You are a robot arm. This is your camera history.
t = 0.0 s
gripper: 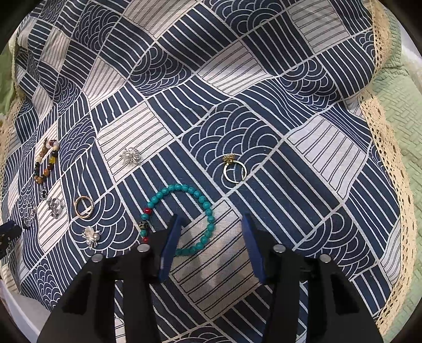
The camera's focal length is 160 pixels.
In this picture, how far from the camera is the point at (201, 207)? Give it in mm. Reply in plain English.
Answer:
Somewhere near 127 millimetres.
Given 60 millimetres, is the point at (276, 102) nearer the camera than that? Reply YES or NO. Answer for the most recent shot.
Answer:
NO
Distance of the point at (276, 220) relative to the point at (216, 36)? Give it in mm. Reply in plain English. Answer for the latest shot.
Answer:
Approximately 203 millimetres.
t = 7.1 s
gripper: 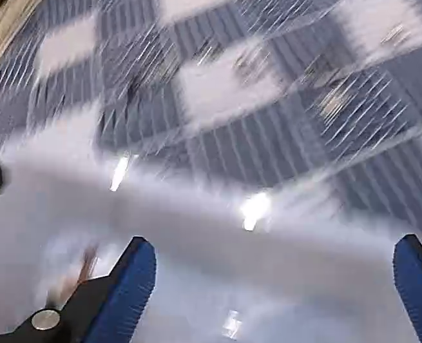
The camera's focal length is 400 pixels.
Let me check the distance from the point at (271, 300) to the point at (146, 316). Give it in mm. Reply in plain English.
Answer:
Straight line: 80 millimetres.
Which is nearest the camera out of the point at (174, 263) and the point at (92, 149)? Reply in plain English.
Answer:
That would be the point at (174, 263).
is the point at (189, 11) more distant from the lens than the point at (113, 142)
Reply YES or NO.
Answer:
YES
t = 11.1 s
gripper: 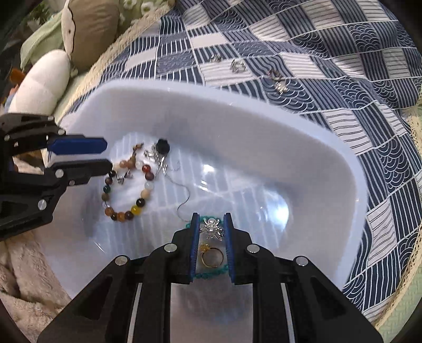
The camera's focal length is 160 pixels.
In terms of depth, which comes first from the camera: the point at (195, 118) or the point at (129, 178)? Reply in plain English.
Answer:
The point at (195, 118), it seems.
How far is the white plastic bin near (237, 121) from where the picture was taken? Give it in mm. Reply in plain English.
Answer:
About 108 millimetres from the camera.
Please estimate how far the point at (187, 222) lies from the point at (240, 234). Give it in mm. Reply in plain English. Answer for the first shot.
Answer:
Approximately 42 millimetres.
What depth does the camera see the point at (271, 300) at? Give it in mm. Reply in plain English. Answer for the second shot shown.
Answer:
It's 223 millimetres away.
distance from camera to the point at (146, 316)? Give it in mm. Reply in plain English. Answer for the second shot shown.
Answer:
239 millimetres from the camera.
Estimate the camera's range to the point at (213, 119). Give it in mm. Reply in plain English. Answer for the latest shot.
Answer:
Around 118 millimetres.
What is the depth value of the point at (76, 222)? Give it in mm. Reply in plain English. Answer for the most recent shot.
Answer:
Depth: 156 millimetres.
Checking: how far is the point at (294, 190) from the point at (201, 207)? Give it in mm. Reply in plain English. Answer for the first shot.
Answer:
Straight line: 78 millimetres.
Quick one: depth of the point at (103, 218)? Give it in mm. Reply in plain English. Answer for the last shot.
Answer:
161 millimetres or so.
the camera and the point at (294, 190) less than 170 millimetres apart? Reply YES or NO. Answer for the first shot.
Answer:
YES
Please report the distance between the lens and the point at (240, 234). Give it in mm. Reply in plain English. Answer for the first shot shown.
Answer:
117 millimetres, roughly.
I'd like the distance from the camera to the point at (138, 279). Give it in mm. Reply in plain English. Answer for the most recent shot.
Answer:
63 millimetres.
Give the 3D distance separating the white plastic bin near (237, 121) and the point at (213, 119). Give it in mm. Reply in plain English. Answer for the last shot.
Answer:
Roughly 20 millimetres.
